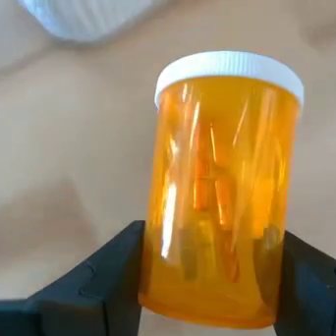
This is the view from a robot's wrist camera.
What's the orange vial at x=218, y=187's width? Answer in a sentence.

My estimate is 3.7cm.

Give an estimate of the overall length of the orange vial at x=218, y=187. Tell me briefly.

Roughly 6.7cm at its longest.

